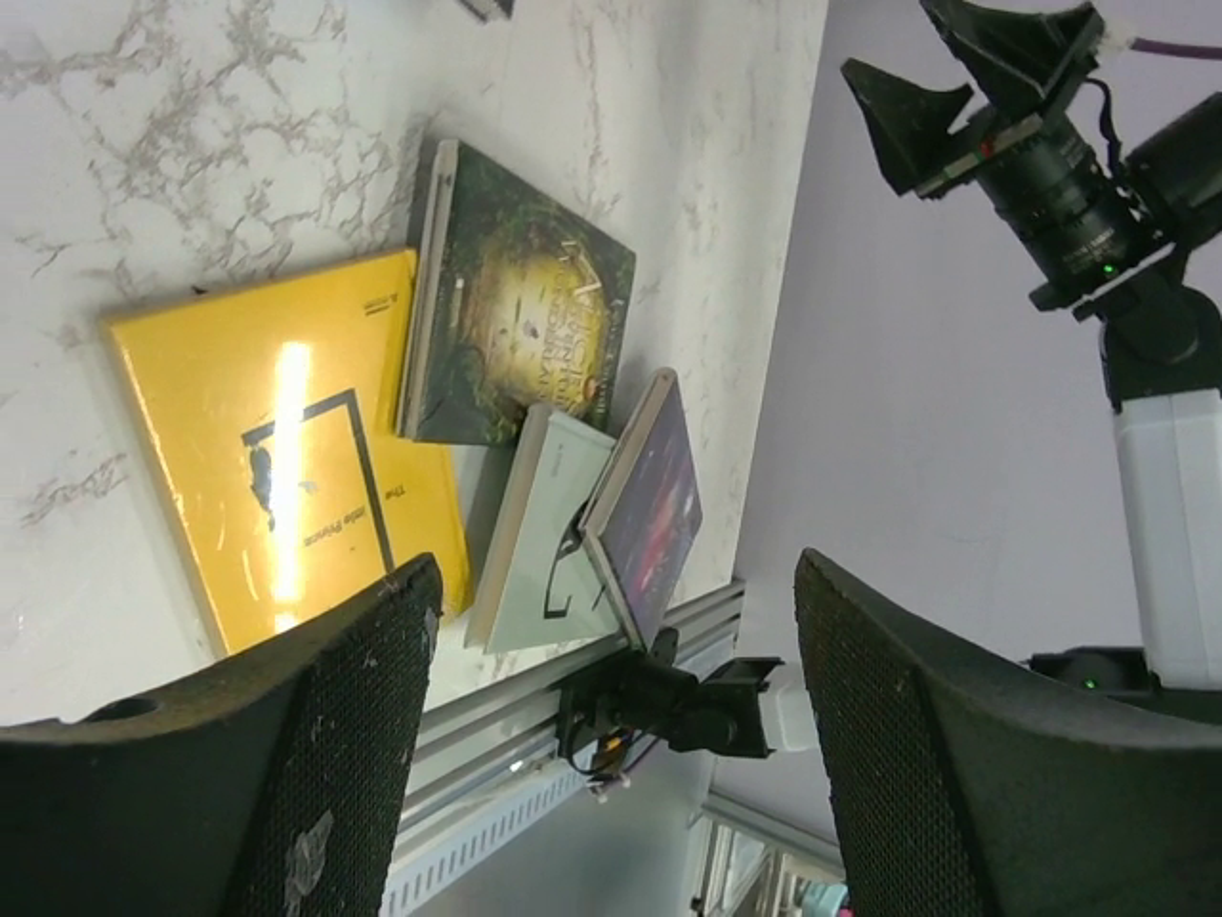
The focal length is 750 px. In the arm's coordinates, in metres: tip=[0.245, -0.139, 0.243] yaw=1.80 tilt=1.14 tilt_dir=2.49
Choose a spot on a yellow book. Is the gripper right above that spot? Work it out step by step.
Yellow book: at (264, 386)
Going straight down, the gripper lands at: (62, 428)
Error right in the image ~ 0.071 m
Error up in the image ~ 0.006 m
Image right, in the arm's axes = (cos(yaw), sin(yaw)) = (cos(1.80), sin(1.80)) = (-0.227, 0.974)
Image up, in the arm's axes = (-sin(yaw), cos(yaw)) = (-0.974, -0.227)
Move = error right * image right + error up * image up = 0.071 * (-0.227, 0.974) + 0.006 * (-0.974, -0.227) = (-0.022, 0.068) m
New position = tip + move = (0.245, -0.139) + (-0.022, 0.068) = (0.223, -0.071) m
Distance to move = sqrt((-0.022)**2 + 0.068**2) = 0.071 m
Lined up (within 0.02 m)? 0.071 >= 0.02, so no
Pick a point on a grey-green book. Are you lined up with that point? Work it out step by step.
Grey-green book: at (541, 597)
Going straight down, the gripper lands at: (62, 428)
Error right in the image ~ 0.238 m
Error up in the image ~ -0.156 m
Image right, in the arm's axes = (cos(yaw), sin(yaw)) = (cos(1.80), sin(1.80)) = (-0.227, 0.974)
Image up, in the arm's axes = (-sin(yaw), cos(yaw)) = (-0.974, -0.227)
Move = error right * image right + error up * image up = 0.238 * (-0.227, 0.974) + (-0.156) * (-0.974, -0.227) = (0.098, 0.267) m
New position = tip + move = (0.245, -0.139) + (0.098, 0.267) = (0.343, 0.128) m
Distance to move = sqrt(0.098**2 + 0.267**2) = 0.284 m
Lined up (within 0.02 m)? 0.284 >= 0.02, so no
